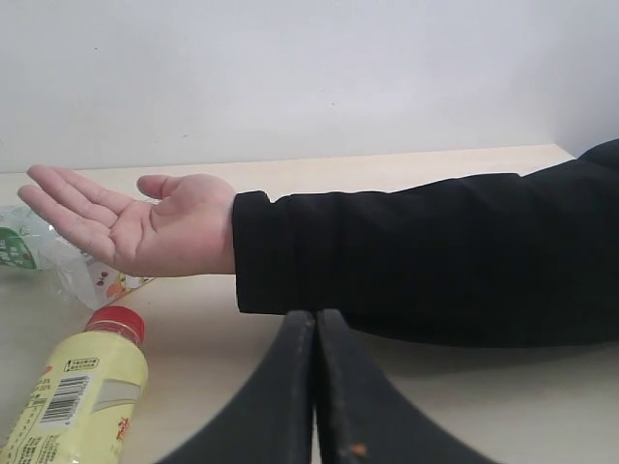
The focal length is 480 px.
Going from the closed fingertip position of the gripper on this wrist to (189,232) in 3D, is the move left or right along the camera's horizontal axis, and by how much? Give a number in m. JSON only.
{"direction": "left", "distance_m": 0.077}

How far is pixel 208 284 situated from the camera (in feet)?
1.477

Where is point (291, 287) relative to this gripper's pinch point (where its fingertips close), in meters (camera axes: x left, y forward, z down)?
(0.012, 0.171, 0.012)

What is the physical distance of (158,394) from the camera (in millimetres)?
342

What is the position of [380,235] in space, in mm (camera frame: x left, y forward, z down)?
(-44, 287, 13)

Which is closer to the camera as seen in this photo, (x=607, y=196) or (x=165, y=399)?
(x=607, y=196)

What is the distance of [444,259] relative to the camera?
0.285 metres

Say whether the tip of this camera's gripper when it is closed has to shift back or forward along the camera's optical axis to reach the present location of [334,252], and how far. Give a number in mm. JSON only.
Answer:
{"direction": "forward", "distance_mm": 168}

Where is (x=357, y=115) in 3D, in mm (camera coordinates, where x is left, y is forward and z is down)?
(-70, 678, -139)

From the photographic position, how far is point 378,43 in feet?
2.055

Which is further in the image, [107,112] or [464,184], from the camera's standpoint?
[107,112]

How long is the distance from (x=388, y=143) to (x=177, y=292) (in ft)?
1.305

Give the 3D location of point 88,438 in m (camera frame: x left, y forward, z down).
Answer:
(0.115, 0.252, 0.118)

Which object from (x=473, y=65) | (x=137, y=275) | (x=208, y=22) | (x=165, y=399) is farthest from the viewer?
(x=473, y=65)

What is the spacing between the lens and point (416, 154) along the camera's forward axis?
709 millimetres

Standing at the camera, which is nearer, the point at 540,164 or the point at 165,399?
the point at 165,399

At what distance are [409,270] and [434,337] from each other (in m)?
0.057

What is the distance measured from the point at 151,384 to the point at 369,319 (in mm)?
170

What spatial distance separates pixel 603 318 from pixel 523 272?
6.3 cm

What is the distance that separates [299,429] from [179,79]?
626mm

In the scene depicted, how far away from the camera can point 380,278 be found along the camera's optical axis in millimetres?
287

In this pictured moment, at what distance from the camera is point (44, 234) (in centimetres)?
42.9

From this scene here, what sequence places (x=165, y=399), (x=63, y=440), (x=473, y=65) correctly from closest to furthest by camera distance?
(x=63, y=440), (x=165, y=399), (x=473, y=65)

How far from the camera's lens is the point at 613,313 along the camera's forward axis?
0.293 m

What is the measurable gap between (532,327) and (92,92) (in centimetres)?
59.0

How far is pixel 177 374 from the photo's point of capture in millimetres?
357

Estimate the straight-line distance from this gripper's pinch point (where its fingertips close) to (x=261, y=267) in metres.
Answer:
0.172
